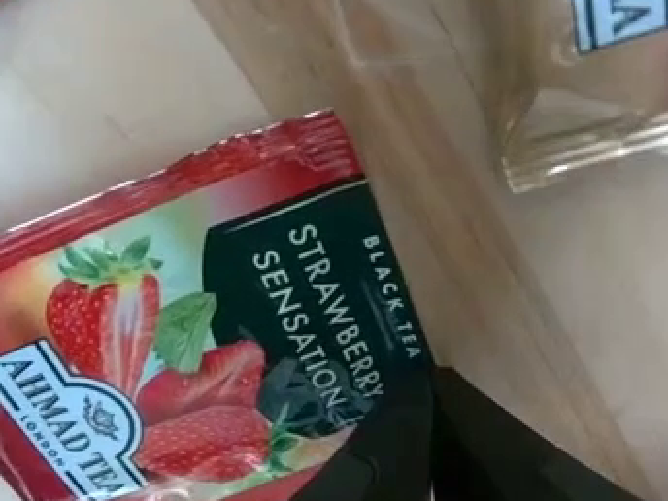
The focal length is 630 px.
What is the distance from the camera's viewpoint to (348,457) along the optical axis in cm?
7.1

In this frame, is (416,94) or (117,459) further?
(117,459)

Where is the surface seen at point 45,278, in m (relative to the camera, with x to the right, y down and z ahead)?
(-0.041, 0.004, 0.092)

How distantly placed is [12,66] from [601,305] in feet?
0.29

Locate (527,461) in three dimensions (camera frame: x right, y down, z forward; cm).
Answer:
(2.2, 2.4, 6.9)

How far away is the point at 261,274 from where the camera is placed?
9.2 cm

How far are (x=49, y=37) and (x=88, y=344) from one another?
4.3 cm

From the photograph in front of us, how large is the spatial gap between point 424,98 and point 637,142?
29 millimetres

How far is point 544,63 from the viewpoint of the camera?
0.08 metres

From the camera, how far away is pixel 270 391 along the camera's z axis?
0.10m

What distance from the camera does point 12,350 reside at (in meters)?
0.10

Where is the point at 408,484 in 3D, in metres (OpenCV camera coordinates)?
(0.008, 0.024, 0.064)

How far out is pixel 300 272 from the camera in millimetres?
92

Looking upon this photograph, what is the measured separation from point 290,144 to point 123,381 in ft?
0.15

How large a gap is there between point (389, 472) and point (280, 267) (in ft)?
0.12

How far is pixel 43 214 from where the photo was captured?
0.09 metres

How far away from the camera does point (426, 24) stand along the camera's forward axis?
0.08 m

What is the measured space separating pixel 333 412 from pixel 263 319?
21mm

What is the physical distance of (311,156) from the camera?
86 mm
